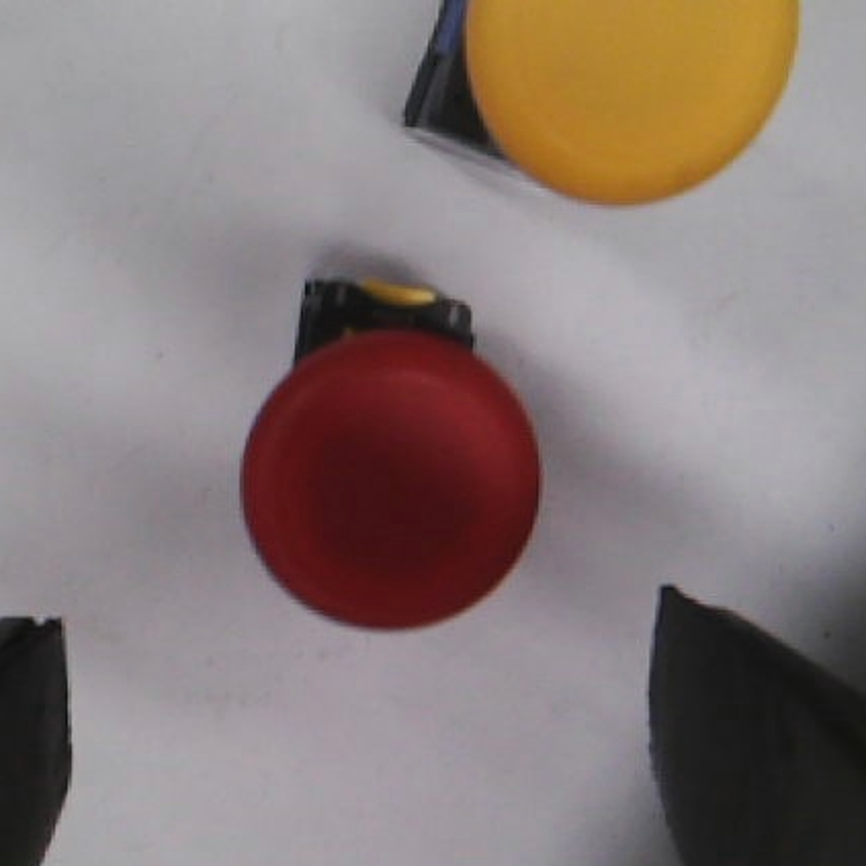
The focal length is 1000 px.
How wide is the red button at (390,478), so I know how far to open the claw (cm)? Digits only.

3.8

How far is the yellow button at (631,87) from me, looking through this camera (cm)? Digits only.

11.8

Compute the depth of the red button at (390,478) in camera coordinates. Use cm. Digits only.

12.8

